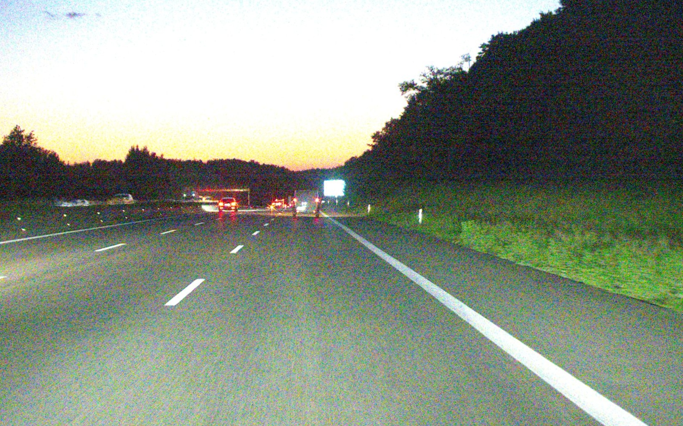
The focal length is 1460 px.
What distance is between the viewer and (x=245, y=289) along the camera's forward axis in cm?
2326

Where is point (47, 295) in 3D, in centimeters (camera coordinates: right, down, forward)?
(-427, 119, 2117)

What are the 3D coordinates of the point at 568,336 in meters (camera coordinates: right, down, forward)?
(2.50, 1.36, 16.13)

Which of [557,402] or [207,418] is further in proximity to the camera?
[557,402]

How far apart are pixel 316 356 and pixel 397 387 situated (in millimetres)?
2210

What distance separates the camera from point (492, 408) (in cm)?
1053

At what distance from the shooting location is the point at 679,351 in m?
14.8

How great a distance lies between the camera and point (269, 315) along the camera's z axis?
18360 mm

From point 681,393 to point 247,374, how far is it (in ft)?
11.8

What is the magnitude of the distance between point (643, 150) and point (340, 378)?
43708 mm

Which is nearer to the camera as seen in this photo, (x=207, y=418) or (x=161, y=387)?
(x=207, y=418)

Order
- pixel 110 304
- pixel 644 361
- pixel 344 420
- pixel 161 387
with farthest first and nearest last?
pixel 110 304, pixel 644 361, pixel 161 387, pixel 344 420

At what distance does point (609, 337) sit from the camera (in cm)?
1604

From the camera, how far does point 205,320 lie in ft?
56.7

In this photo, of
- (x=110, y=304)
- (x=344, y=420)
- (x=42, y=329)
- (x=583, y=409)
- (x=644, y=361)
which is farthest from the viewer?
(x=110, y=304)

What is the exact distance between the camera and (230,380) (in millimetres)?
11945

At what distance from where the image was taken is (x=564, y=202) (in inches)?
2218

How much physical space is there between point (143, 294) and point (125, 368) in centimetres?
903

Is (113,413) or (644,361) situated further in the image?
(644,361)

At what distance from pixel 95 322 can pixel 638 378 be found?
23.1 ft

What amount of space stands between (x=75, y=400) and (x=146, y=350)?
3399mm

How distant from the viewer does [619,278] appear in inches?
950

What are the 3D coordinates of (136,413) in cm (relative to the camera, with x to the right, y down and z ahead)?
(-141, 137, 1003)
